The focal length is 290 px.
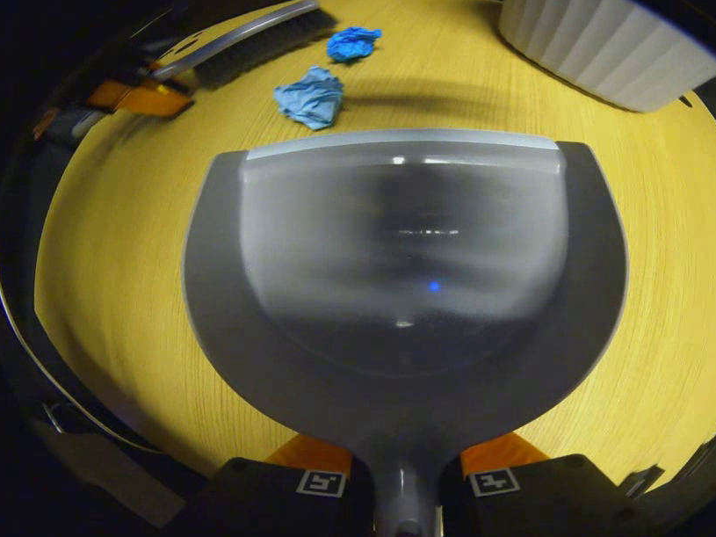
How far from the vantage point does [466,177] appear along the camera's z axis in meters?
0.128

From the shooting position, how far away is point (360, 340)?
129 mm

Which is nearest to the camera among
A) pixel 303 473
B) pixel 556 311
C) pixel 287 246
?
pixel 303 473

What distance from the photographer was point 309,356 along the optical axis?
130 mm

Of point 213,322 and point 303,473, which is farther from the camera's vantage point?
point 213,322

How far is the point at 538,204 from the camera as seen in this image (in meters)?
0.120

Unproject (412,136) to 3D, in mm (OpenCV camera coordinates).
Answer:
(26, -79, 132)

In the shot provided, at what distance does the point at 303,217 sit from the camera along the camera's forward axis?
14.3 cm

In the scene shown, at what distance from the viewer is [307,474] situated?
0.060 m

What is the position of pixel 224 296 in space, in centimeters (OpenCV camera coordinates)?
(-6.5, 1.4, 12.4)

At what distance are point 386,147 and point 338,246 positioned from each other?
0.064 m

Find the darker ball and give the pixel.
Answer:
(352, 44)

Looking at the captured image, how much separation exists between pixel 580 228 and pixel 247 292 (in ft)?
0.564

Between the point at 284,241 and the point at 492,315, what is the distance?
112 mm

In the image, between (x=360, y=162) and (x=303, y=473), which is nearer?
(x=303, y=473)

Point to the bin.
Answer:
(605, 40)

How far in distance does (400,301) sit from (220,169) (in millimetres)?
128

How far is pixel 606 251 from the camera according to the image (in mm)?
86

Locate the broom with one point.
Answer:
(249,37)

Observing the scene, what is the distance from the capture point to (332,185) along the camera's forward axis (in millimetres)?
141

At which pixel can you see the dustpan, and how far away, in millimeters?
[405, 264], 131 millimeters

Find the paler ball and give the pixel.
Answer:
[312, 98]
